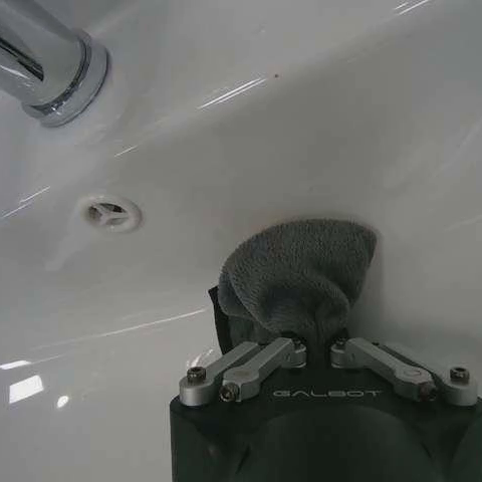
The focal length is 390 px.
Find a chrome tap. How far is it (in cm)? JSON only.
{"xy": [50, 65], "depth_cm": 16.9}
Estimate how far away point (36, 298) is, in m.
0.25
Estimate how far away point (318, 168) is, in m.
0.18
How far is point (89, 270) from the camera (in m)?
0.23
